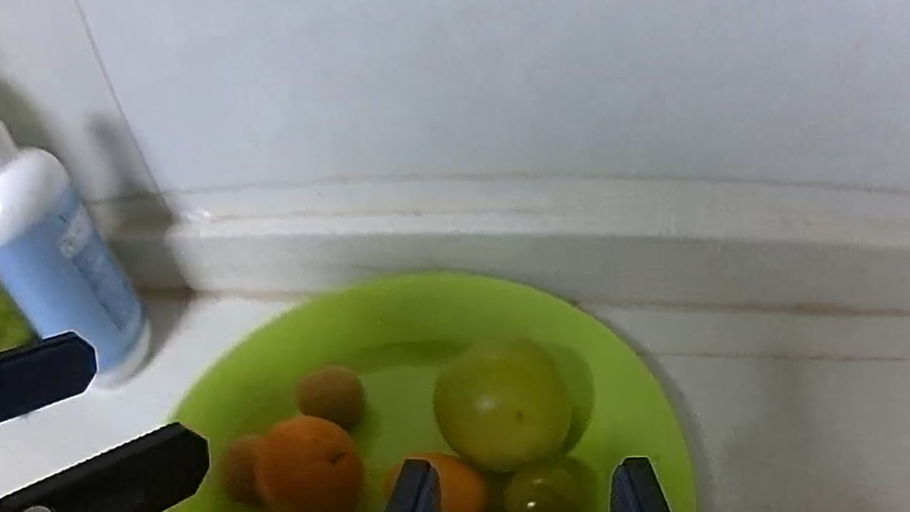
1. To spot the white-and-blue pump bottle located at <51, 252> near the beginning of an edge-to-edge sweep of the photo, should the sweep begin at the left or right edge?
left
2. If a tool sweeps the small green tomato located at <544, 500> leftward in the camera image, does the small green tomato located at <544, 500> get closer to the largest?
yes
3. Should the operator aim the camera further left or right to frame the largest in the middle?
left
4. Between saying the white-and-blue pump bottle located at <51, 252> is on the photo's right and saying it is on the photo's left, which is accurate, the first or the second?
the second
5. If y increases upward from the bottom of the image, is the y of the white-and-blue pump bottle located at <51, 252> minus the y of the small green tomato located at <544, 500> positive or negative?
positive
